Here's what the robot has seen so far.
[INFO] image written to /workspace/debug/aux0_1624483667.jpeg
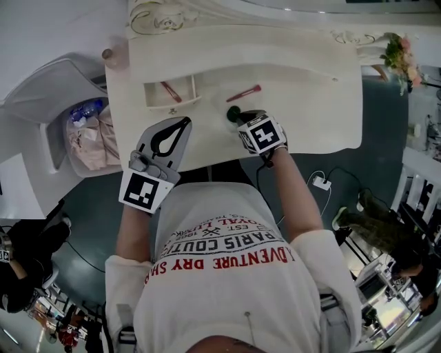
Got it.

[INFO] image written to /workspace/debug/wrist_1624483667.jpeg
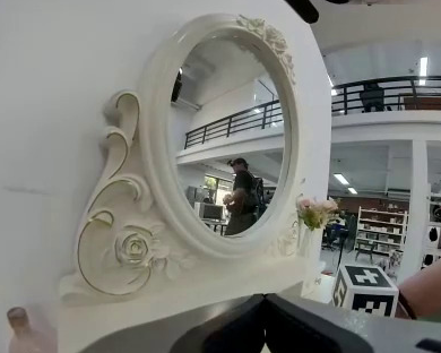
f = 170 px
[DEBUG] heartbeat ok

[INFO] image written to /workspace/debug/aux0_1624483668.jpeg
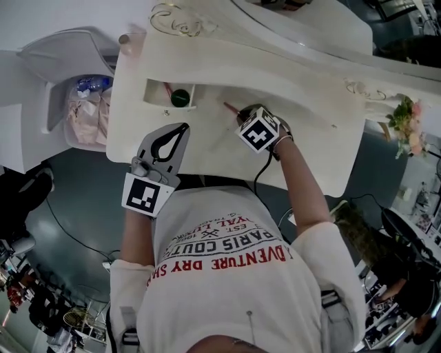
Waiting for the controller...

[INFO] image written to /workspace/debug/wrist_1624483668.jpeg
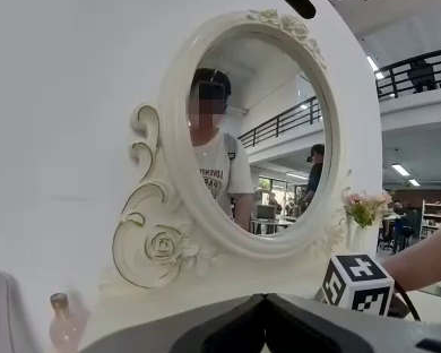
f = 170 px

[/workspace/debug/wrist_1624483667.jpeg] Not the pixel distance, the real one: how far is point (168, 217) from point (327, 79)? 140.0 centimeters.
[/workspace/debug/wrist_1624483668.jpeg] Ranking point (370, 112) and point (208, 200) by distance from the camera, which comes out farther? Point (370, 112).
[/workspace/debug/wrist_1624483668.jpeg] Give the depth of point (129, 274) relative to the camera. 25.5 centimeters.
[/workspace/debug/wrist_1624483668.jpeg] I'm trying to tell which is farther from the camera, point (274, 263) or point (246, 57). Point (246, 57).
